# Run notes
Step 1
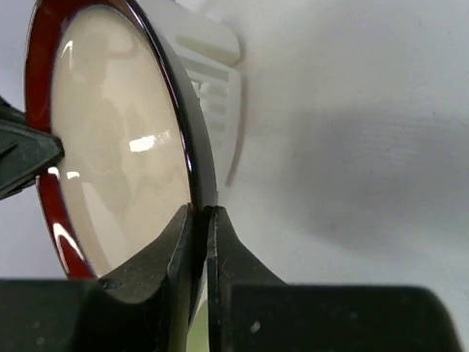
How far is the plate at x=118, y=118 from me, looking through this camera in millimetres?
204 millimeters
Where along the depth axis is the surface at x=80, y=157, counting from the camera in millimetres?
247 millimeters
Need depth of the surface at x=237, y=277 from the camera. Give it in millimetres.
79 millimeters
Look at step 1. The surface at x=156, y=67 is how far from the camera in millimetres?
167 millimeters
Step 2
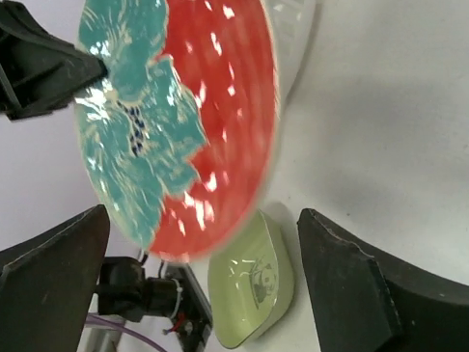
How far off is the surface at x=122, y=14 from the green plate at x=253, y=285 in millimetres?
339 millimeters
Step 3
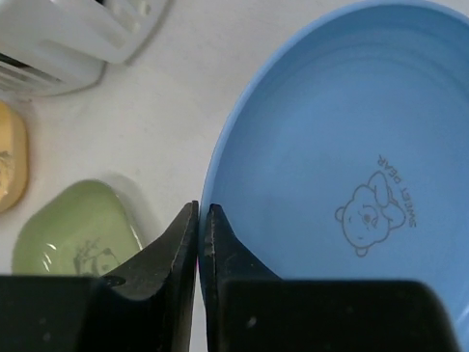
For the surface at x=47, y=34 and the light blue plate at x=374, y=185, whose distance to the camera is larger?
The surface at x=47, y=34
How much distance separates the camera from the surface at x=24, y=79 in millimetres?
381 millimeters
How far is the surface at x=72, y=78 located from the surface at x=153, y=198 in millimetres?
157 millimeters
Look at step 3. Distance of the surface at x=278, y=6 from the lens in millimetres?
361 millimeters
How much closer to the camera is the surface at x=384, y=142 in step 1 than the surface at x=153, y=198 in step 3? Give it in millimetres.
77 millimeters
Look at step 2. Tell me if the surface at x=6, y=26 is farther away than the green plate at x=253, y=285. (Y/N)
N
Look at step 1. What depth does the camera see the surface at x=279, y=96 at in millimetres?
419 millimeters
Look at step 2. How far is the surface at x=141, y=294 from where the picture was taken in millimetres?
583 millimeters
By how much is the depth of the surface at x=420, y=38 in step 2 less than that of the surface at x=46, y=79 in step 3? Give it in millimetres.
52 millimeters
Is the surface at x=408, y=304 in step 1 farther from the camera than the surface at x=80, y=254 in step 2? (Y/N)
N
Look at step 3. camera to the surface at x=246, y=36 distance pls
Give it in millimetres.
367 millimeters
